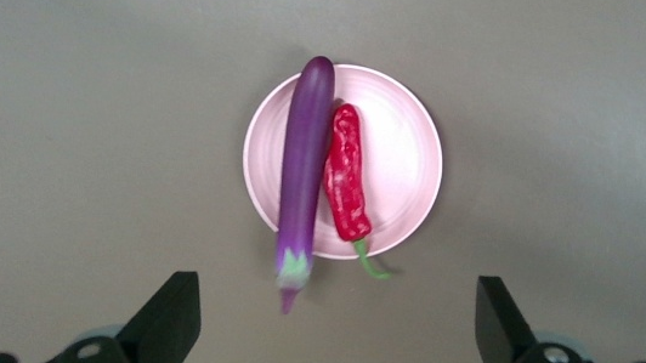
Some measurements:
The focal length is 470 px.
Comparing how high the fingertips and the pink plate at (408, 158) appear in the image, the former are lower.
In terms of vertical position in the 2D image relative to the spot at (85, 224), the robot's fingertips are further down.
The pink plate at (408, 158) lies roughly 32.3 centimetres from the fingertips.
